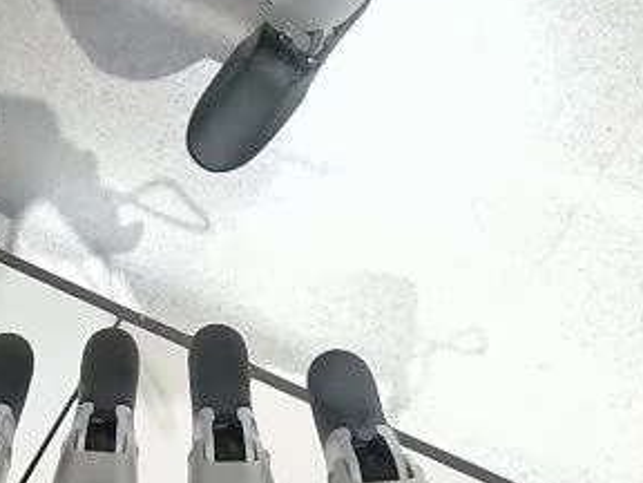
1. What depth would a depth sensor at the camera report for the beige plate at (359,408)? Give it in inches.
This image doesn't seem to have a beige plate in it.
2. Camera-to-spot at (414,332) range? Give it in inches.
24.3 inches
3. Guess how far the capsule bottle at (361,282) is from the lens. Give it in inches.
I can't see the capsule bottle here.
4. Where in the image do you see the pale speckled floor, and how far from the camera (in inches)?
(615,202), 24.5 inches
